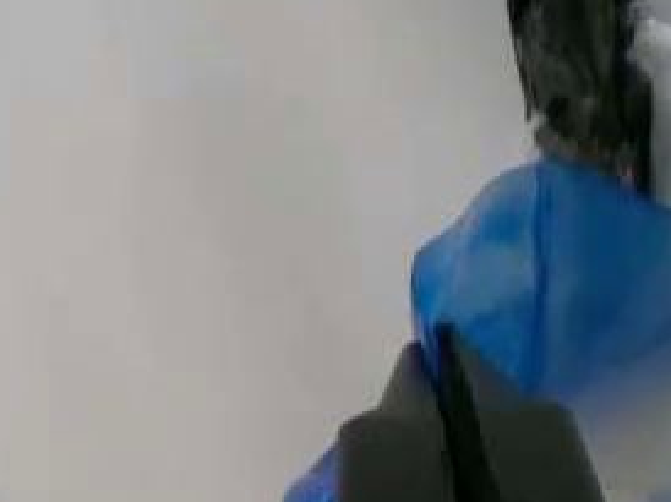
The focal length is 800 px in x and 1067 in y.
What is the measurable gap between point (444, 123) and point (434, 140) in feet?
0.037

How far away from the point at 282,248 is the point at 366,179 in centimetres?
8.4

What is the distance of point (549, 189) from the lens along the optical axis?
5.74 inches

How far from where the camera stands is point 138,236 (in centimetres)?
65.9

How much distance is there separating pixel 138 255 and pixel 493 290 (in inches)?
22.00

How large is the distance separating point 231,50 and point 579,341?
46.0 centimetres

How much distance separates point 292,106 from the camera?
0.561m

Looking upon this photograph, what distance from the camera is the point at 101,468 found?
0.772 m

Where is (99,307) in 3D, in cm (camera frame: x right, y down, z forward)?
(-20.7, 3.8, 70.3)

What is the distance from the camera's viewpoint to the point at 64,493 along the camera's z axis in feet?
2.656

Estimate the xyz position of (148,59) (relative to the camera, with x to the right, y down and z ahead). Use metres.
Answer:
(-0.137, -0.103, 0.604)

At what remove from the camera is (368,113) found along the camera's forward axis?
21.13 inches

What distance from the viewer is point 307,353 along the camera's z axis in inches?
24.36

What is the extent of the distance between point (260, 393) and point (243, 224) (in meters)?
0.112

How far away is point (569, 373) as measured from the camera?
14.0 centimetres

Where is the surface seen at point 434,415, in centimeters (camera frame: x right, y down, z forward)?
(1.5, 1.9, 11.8)

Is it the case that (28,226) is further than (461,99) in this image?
Yes

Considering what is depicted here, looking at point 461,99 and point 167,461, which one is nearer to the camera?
point 461,99

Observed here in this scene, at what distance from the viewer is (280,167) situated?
58.0 centimetres

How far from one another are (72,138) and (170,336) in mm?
143
